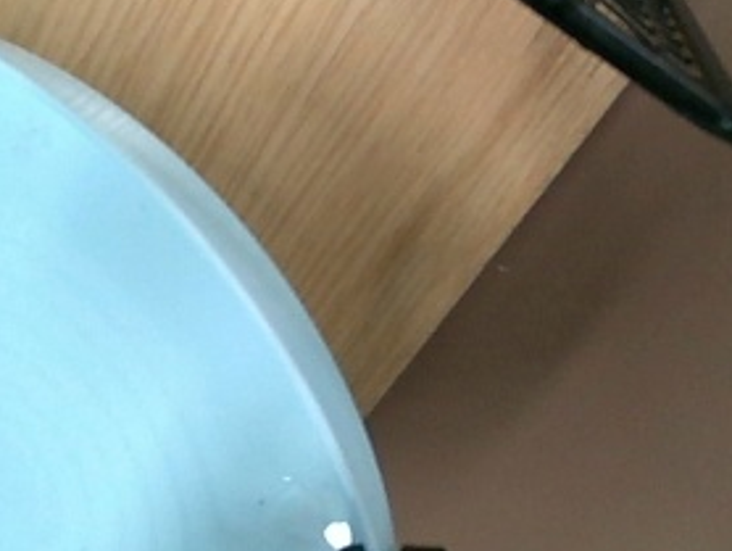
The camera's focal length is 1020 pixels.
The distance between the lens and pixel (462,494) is forty-five centimetres.
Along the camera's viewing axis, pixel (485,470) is forty-five centimetres out.
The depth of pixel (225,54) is twenty-one centimetres.
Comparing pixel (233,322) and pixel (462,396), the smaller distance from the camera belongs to pixel (233,322).
